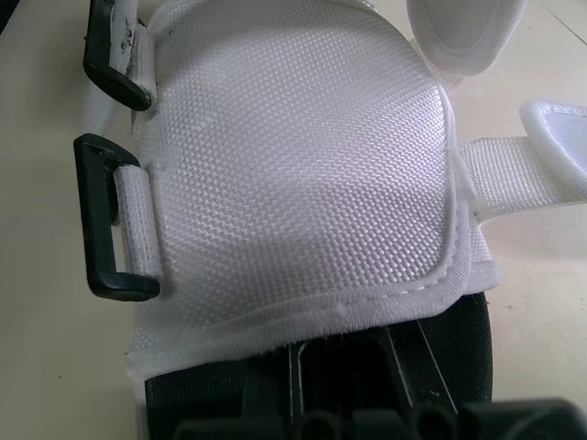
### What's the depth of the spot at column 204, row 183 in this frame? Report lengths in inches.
~3.1 in

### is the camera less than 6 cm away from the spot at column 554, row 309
No

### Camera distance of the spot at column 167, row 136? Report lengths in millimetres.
~86 mm

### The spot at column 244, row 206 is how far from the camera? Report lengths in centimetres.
~7.5 cm

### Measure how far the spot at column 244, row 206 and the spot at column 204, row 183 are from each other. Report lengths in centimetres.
~1.1 cm

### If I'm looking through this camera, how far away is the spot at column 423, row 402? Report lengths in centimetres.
~6.3 cm

